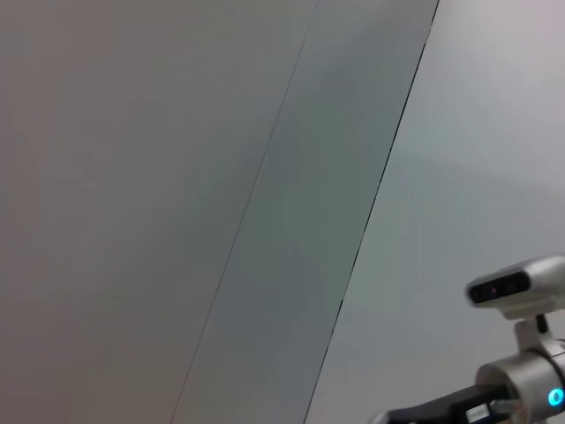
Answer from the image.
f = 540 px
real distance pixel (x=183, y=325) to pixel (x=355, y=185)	41.5 centimetres
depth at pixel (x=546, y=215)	83.4 centimetres
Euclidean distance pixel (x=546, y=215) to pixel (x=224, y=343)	55.0 centimetres
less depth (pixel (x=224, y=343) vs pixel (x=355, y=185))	Pixel (x=224, y=343)
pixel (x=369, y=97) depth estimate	79.5 centimetres
